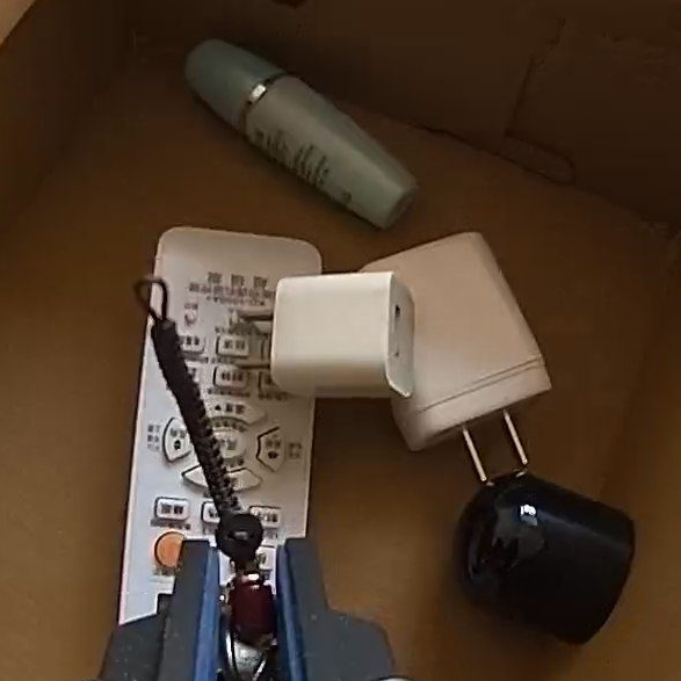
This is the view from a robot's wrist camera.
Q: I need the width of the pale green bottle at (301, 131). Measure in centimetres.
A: 2.6
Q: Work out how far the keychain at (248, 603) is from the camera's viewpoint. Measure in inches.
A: 4.7
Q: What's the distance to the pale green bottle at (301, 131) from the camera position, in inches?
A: 8.2
